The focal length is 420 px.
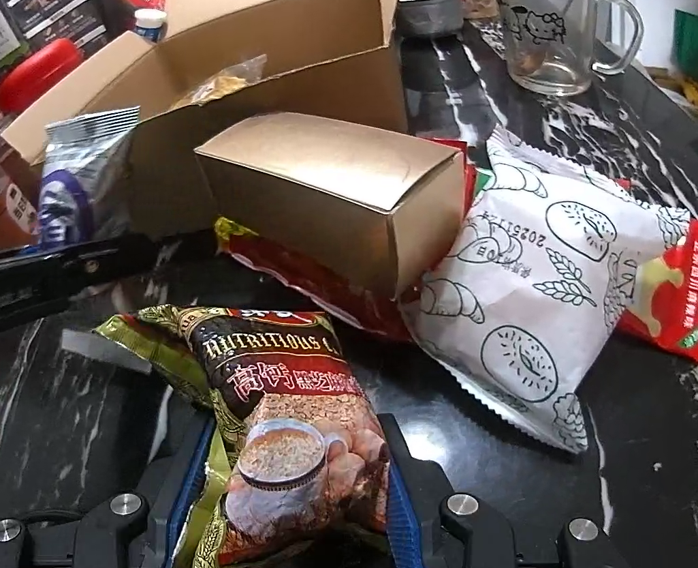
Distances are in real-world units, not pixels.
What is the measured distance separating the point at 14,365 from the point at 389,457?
0.269m

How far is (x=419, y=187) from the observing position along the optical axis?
12.1cm

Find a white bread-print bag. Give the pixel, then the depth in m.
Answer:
[528,282], 0.124 m

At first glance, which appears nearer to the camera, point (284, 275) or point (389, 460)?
point (389, 460)

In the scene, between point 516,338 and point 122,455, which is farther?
point 122,455

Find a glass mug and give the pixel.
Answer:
(548, 24)

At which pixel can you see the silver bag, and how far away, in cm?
[74,181], 14.4 cm

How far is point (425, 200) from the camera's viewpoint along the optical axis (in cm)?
12.5

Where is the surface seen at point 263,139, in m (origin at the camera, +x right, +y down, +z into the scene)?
(-0.033, -0.058, 0.158)

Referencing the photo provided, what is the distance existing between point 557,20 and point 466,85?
0.103 metres

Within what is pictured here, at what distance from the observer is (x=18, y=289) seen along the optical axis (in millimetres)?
94

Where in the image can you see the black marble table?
[677, 459]

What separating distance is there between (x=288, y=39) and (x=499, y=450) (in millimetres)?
396

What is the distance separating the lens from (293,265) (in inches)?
6.75

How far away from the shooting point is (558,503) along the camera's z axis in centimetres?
11.5

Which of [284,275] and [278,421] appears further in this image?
[284,275]

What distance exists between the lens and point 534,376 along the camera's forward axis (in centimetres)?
12.0

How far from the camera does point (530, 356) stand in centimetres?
12.2

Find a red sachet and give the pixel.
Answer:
(677, 295)

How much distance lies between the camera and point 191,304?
21.5 centimetres

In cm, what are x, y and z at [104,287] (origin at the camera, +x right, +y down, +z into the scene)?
(-10.3, 0.0, 15.6)

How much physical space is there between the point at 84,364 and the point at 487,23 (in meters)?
0.537

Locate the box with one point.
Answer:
[275,44]
